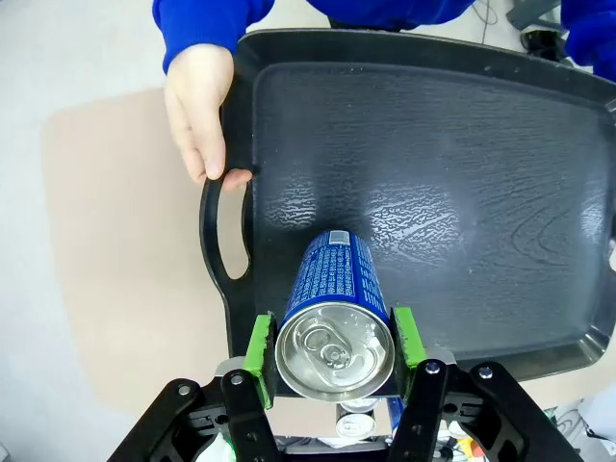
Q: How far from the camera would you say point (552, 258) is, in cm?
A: 27.8 cm from the camera.
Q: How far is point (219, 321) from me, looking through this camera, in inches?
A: Roughly 20.3 in.
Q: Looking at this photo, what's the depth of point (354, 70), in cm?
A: About 25.8 cm from the camera.
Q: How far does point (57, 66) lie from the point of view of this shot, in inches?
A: Close to 47.5 in.
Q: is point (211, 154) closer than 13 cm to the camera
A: nope
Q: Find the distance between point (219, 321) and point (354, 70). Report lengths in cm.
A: Best guess: 40.8 cm.
